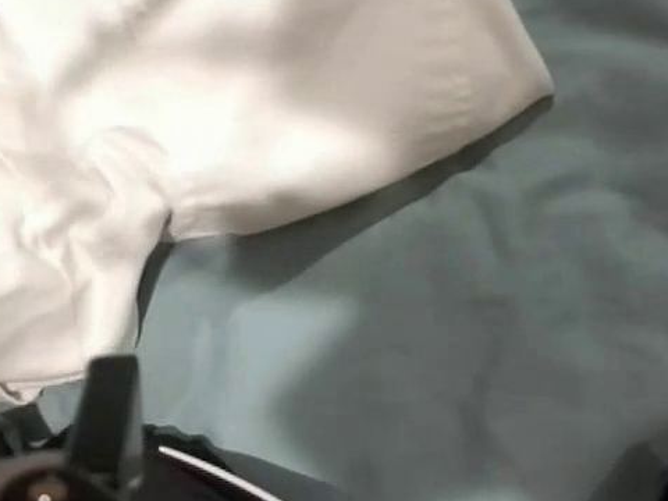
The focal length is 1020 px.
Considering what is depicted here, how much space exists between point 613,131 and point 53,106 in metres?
0.218

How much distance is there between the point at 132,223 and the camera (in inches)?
14.77

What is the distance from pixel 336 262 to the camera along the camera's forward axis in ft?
1.416

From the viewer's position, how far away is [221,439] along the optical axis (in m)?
0.438

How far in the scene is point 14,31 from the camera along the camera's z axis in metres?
0.380

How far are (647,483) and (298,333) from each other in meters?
0.150

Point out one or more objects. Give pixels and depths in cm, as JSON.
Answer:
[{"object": "white cloth", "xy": [227, 42], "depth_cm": 38.9}]

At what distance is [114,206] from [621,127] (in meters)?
0.200

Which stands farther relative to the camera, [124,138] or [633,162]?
[633,162]

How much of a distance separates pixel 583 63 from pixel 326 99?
0.105 metres

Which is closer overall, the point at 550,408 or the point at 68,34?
the point at 68,34

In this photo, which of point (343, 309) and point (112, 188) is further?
point (343, 309)

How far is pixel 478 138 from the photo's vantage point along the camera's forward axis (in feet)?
1.371

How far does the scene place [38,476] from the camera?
0.371ft

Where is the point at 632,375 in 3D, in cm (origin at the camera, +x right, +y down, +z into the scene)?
(11.6, 4.9, 41.3)

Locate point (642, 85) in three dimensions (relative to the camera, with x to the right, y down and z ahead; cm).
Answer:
(11.9, -6.4, 41.6)

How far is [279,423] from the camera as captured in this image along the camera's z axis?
1.425 ft

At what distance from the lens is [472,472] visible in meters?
0.422
